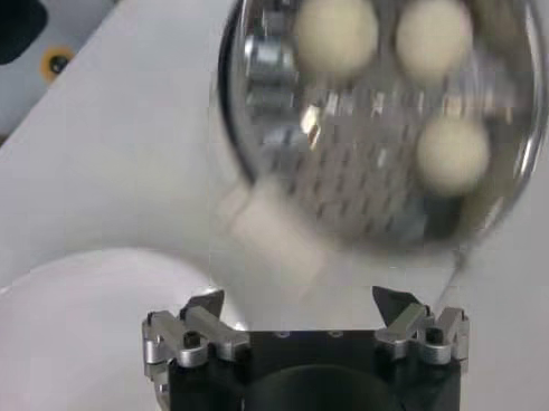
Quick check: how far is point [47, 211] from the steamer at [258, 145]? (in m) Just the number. 0.255
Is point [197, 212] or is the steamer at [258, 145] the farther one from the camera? point [197, 212]
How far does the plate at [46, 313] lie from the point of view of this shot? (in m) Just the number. 0.401
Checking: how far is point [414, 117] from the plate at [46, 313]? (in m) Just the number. 0.439
